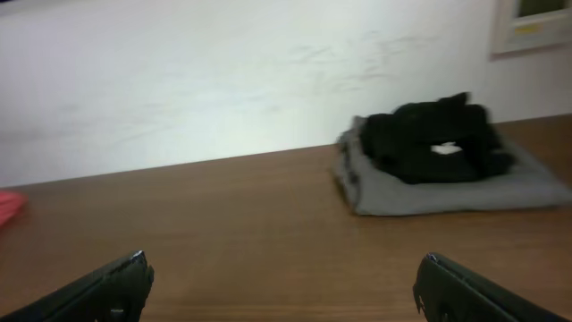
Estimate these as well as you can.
**what sideways move puts the gripper in line with the black garment located at [399, 134]? Measure in meters. Reply in plain English.**
Just about 0.180 metres to the right.

**In the photo, does the grey garment located at [527, 188] appear to the left of the hand? Answer yes or no.**
no

